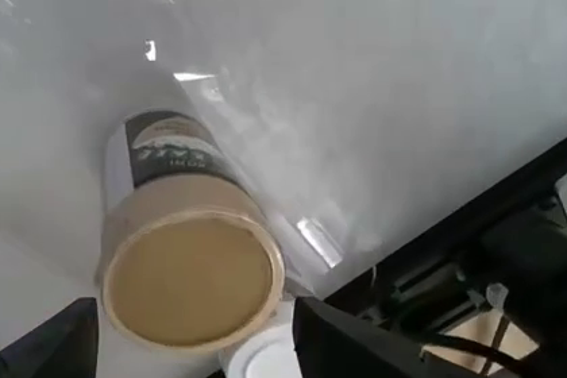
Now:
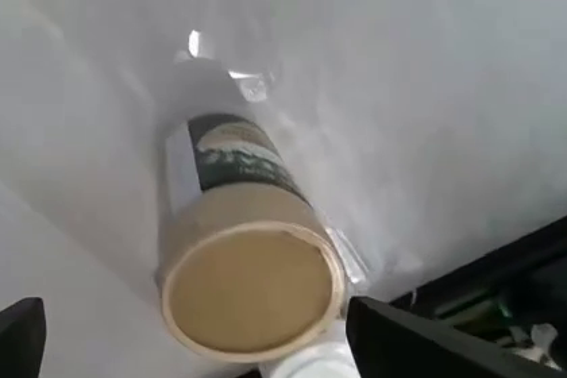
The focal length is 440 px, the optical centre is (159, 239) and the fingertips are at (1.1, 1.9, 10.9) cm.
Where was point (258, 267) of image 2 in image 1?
[195, 257]
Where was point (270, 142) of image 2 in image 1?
[208, 133]
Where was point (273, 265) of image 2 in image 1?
[209, 253]
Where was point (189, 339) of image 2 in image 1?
[139, 337]
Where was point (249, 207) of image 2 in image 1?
[177, 198]
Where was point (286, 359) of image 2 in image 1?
[242, 346]
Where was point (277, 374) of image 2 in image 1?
[234, 361]
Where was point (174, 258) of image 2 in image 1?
[109, 257]
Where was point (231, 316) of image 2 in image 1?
[177, 309]
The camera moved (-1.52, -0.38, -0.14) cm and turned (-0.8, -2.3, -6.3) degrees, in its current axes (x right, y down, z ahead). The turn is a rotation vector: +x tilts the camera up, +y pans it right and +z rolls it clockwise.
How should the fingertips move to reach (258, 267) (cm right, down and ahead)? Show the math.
Match in image 1: (195, 257)
Lens distortion: small
Corrected for the turn = (195, 257) rotated by (0.8, 2.3, 6.3) degrees = (211, 256)
Parallax in x = 211 − 258 = -47 px
Pixels from centre = 211 − 159 = 52 px
Depth = (focal length × move right − pixels from centre × move ahead) / parallax = (440 × (-1.52) − 52 × (-0.14)) / (-47) = (-668.8 − (-7.28)) / (-47) = -661.52 / (-47) = 14.1 cm
Right of the camera = (x − centre x) × depth / focal length = (258 − 159) × 14.1 / 440 = 3.2 cm
Down from the camera = (y − centre y) × depth / focal length = (267 − 239) × 14.1 / 440 = 0.9 cm
Offset = (right, down, depth) − fingertips = (3.2, 0.9, 14.1) − (1.1, 1.9, 10.9) = (2.1, -1.0, 3.2) cm
Between the fingers? no
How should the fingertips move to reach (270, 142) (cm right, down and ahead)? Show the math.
Match in image 1: (208, 133)
Lens distortion: small
Corrected for the turn = (208, 133) rotated by (0.8, 2.3, 6.3) degrees = (238, 133)
Parallax in x = 238 − 270 = -32 px
Pixels from centre = 238 − 159 = 79 px
Depth = (focal length × move right − pixels from centre × move ahead) / parallax = (440 × (-1.52) − 79 × (-0.14)) / (-32) = (-668.8 − (-11.06)) / (-32) = -657.74 / (-32) = 20.6 cm
Right of the camera = (x − centre x) × depth / focal length = (270 − 159) × 20.6 / 440 = 5.2 cm
Down from the camera = (y − centre y) × depth / focal length = (142 − 239) × 20.6 / 440 = -4.5 cm
Offset = (right, down, depth) − fingertips = (5.2, -4.5, 20.6) − (1.1, 1.9, 10.9) = (4.1, -6.4, 9.7) cm
Between the fingers? no
